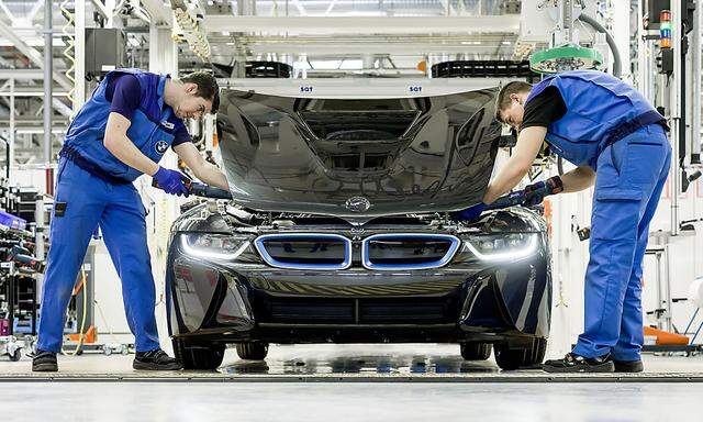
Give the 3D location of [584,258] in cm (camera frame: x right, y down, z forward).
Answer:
(206, 42, 888)

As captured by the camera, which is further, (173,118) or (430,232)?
(173,118)

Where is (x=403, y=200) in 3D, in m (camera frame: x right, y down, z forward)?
(0.22, -0.04, 4.28)

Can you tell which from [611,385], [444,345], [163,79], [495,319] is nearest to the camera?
[611,385]

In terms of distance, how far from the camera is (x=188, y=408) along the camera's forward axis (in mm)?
2621

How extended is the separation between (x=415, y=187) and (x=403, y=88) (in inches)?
188

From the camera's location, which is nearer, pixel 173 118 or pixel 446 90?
pixel 173 118

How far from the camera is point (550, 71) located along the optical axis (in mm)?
5500

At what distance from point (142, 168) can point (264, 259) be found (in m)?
0.95

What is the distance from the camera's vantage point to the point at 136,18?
10.4 metres

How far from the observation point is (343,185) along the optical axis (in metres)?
4.41

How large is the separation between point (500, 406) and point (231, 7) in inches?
324

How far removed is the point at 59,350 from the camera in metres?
4.78

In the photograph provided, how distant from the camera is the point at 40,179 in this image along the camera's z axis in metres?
13.9

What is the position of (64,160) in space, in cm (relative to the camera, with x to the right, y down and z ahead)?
(-137, -24, 482)

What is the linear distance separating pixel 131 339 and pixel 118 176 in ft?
20.0

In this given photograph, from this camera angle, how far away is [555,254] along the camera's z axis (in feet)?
34.6

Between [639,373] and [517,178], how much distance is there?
0.94 metres

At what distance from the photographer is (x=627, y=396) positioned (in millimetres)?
2984

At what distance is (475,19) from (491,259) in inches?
236

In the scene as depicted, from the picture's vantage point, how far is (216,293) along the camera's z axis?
4.06 metres

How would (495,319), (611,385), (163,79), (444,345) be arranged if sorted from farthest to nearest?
1. (444,345)
2. (163,79)
3. (495,319)
4. (611,385)

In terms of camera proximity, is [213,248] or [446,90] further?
[446,90]
